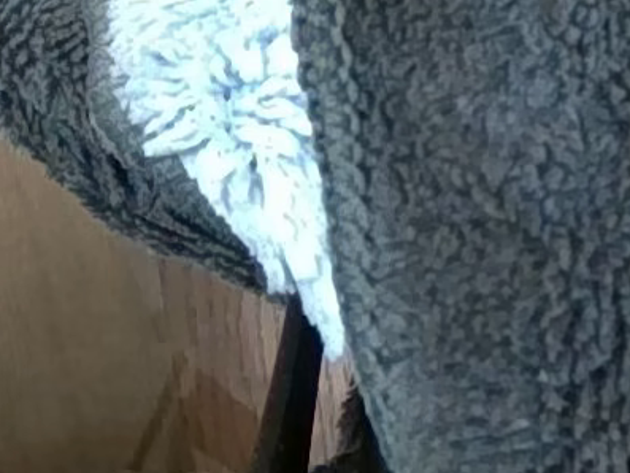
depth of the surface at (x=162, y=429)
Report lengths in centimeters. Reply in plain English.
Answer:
53.7 centimetres, roughly.
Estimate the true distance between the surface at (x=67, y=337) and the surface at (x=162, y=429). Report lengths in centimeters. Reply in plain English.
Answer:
approx 7.0 centimetres
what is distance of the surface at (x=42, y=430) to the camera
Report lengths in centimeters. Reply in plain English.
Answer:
I'd estimate 54.1 centimetres.
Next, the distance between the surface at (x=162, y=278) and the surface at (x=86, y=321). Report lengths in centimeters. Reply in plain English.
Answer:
Around 4.7 centimetres, point to point.
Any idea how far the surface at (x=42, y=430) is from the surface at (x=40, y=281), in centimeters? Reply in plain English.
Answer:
Just about 9.0 centimetres.
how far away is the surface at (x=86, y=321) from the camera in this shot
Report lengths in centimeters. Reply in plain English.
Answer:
Roughly 51.1 centimetres from the viewpoint.
